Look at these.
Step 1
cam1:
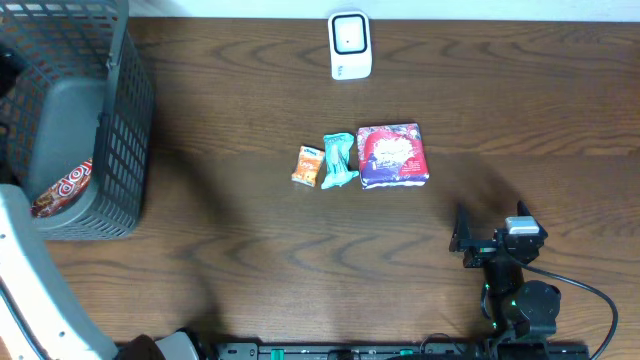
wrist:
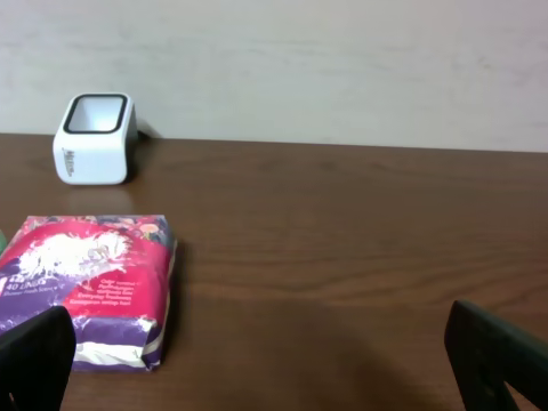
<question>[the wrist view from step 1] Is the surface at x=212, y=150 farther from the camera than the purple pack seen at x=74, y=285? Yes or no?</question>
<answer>yes</answer>
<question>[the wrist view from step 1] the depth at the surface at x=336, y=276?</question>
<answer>roughly 34.8 centimeters</answer>
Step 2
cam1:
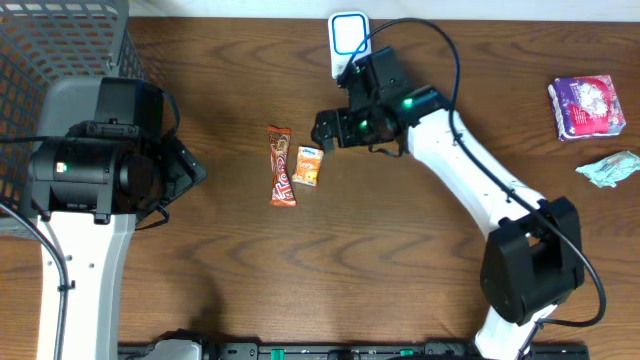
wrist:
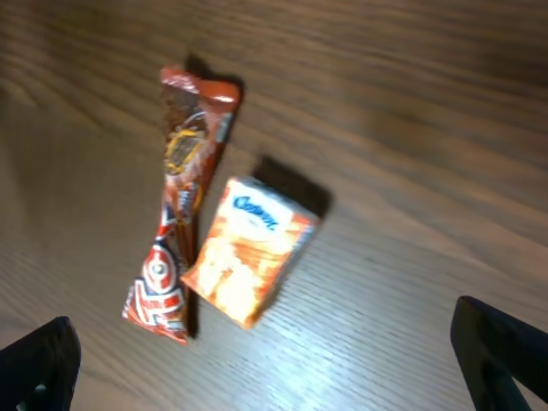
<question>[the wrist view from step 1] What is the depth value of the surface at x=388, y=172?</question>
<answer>roughly 54.0 centimeters</answer>
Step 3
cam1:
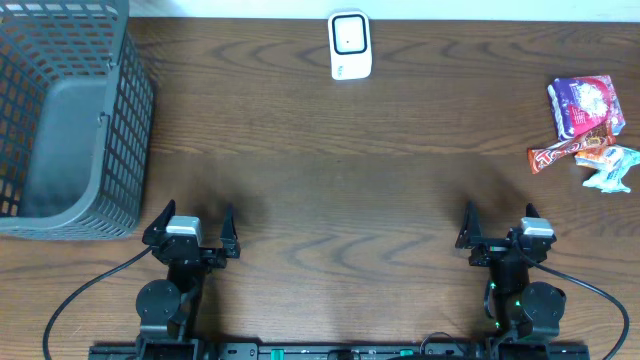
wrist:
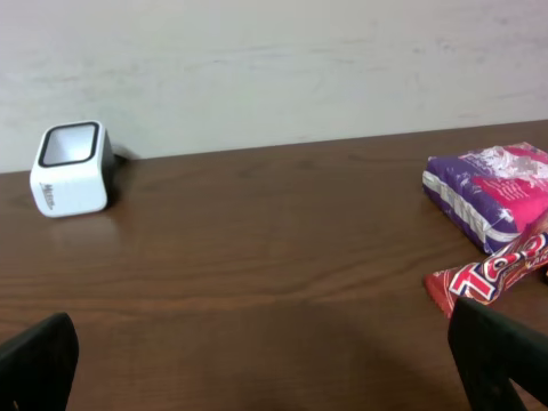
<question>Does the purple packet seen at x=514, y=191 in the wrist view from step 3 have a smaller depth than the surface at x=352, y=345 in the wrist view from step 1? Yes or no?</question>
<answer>no</answer>
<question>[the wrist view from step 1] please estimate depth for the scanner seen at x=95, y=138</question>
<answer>roughly 43.8 centimeters</answer>
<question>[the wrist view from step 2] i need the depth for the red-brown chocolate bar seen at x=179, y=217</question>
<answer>roughly 22.5 centimeters</answer>
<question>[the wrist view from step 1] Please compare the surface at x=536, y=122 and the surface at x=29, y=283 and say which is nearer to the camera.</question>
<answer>the surface at x=29, y=283</answer>
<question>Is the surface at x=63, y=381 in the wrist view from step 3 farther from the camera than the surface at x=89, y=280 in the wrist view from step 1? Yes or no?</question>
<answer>no</answer>
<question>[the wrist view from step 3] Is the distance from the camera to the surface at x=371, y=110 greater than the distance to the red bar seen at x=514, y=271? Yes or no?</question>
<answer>yes</answer>
